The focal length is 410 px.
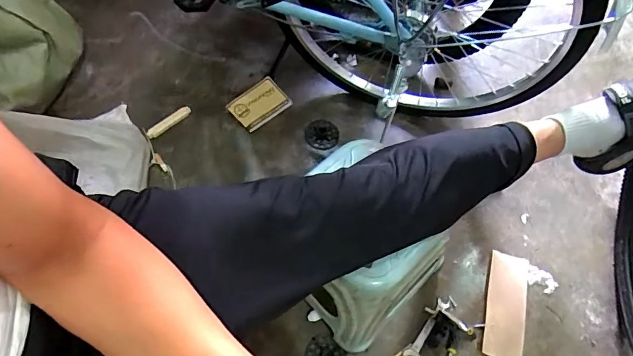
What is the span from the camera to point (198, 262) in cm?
44.6

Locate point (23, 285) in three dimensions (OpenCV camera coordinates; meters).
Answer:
(-0.213, 0.079, 0.301)

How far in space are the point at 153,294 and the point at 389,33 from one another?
1.915 feet

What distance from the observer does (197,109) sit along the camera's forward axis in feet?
3.190

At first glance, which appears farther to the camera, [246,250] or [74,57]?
[74,57]

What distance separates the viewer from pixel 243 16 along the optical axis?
114.5 cm

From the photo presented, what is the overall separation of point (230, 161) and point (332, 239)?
492 millimetres

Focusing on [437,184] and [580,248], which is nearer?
[437,184]

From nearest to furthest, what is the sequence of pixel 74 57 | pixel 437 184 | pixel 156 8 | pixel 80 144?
pixel 437 184
pixel 80 144
pixel 74 57
pixel 156 8

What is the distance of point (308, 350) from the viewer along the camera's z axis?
735mm

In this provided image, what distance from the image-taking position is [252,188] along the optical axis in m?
0.489

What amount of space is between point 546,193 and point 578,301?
23.4cm

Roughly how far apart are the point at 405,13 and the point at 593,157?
408 millimetres

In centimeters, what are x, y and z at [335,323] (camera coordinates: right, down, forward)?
(3.2, 24.4, 69.2)

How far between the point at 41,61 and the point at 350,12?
0.635 metres

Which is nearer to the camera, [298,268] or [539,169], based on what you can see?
[298,268]

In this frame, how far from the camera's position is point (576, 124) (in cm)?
63.3

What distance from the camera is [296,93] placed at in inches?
39.99

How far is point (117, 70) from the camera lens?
101.3 centimetres

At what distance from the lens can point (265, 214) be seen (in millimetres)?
464

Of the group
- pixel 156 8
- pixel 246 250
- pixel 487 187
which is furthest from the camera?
pixel 156 8

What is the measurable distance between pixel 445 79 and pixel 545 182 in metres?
0.338

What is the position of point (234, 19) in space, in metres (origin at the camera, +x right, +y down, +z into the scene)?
(-0.228, -0.442, 1.151)
